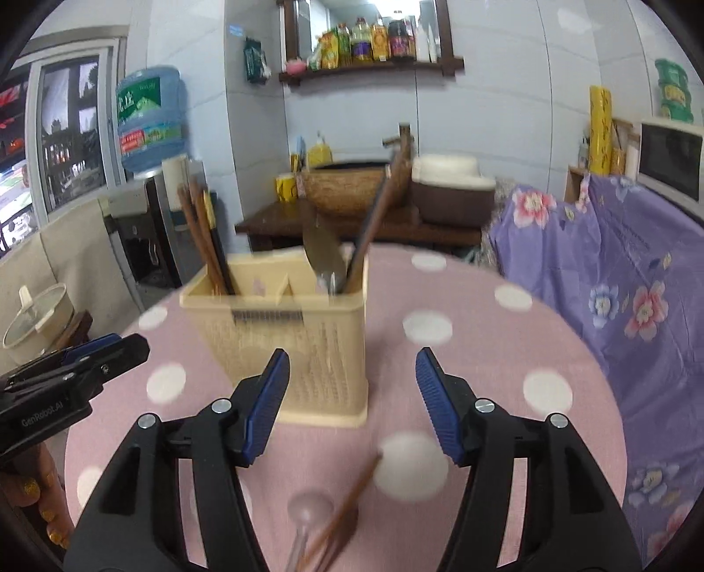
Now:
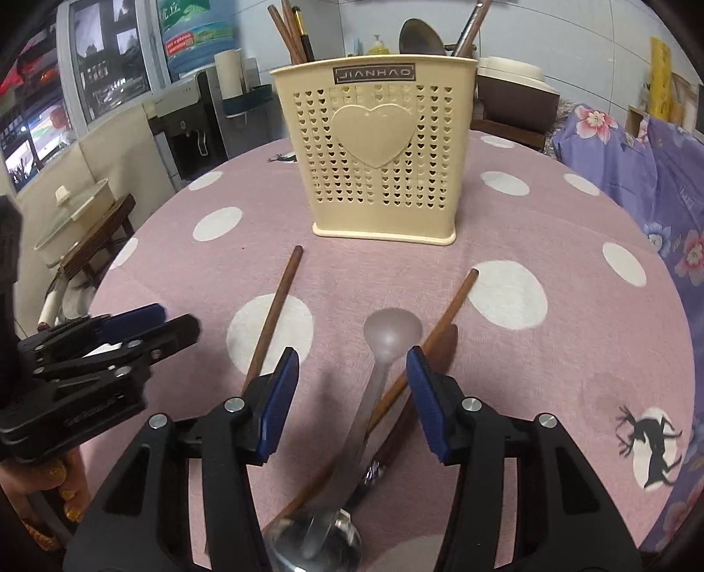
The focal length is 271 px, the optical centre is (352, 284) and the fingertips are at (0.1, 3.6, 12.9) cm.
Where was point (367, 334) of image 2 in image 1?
[289, 512]
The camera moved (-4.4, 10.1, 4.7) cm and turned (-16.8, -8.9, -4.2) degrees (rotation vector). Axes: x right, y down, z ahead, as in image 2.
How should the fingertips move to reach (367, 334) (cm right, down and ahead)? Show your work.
Same point in image 1: (289, 512)
Lens distortion: too large to triangulate
Estimated depth ≈ 17.6 cm
Right of the camera = (x − centre x) × depth ÷ focal length = (367 − 352) × 17.6 ÷ 271 = 1.0 cm
Down from the camera = (y − centre y) × depth ÷ focal length = (334 − 284) × 17.6 ÷ 271 = 3.2 cm
From the fingertips = (right, down, depth) − fingertips = (1.0, 3.2, 17.6) − (0.1, 3.6, 12.9) = (0.9, -0.4, 4.7) cm
If I closed now, would that point be between the fingertips? no
